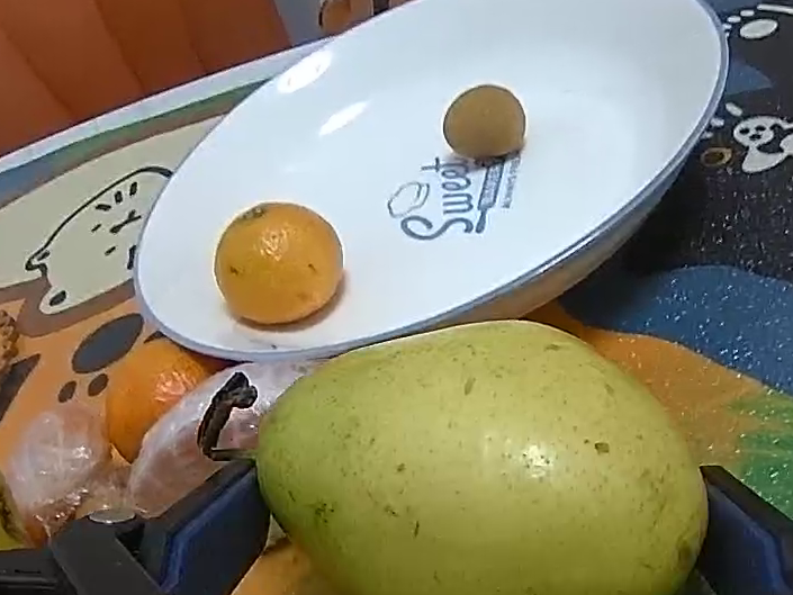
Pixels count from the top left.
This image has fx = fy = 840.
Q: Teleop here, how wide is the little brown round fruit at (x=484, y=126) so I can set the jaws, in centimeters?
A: 2.8 centimeters
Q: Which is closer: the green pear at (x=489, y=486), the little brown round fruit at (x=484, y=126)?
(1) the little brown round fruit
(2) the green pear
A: (2) the green pear
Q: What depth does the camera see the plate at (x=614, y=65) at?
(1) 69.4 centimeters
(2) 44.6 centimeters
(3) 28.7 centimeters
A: (3) 28.7 centimeters
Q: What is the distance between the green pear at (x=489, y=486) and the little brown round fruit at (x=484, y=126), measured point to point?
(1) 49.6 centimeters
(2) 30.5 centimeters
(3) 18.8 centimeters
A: (3) 18.8 centimeters
